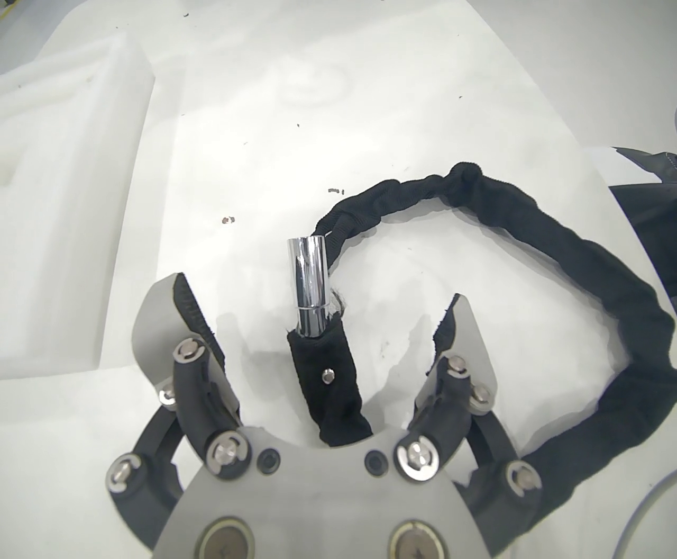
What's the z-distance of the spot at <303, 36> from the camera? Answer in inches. around 10.3 inches
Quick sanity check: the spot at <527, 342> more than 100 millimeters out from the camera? yes
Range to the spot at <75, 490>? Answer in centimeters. around 12.3 centimeters
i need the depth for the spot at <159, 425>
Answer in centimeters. around 7.7 centimeters
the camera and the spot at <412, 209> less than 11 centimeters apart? no
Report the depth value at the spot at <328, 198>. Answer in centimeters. around 18.4 centimeters
